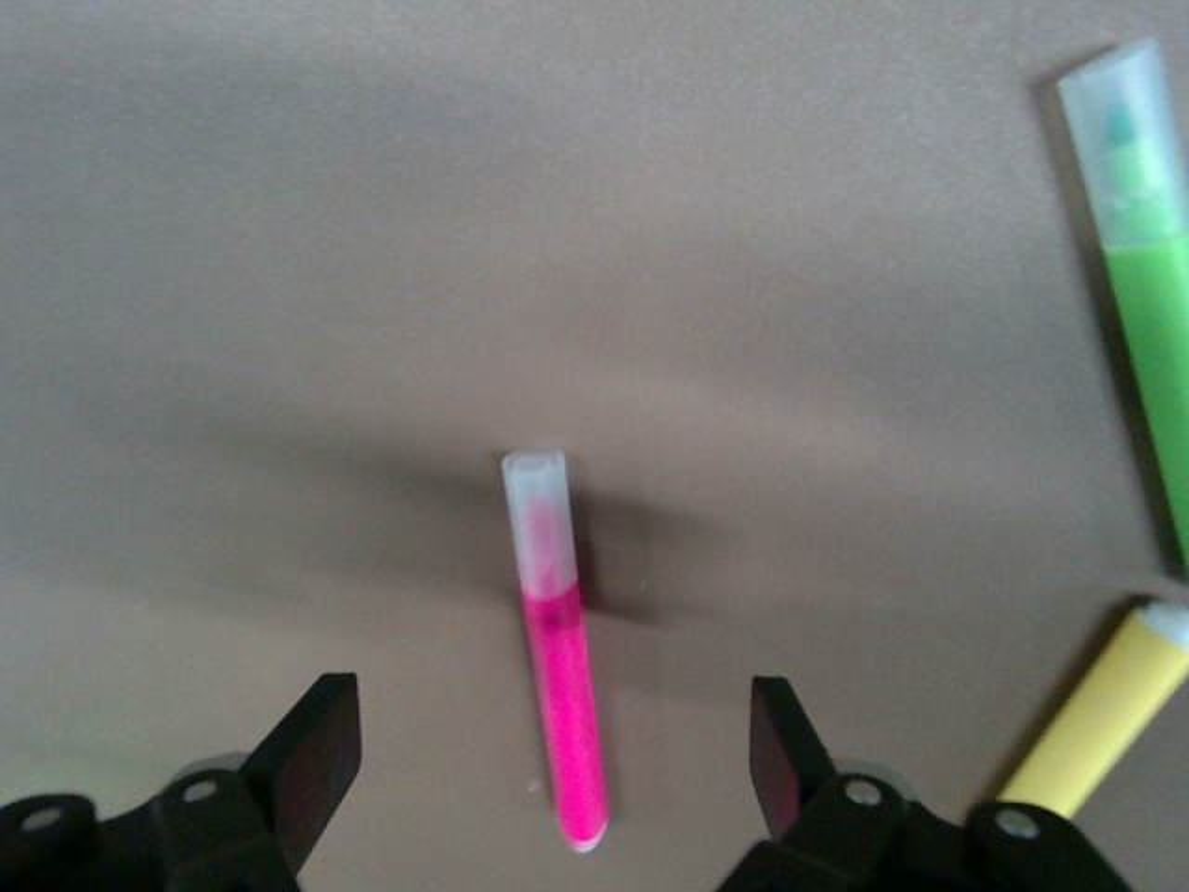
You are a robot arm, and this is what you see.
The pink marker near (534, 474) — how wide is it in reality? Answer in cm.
About 1.5cm, judging by the image.
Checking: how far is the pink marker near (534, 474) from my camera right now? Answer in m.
0.178m, roughly.
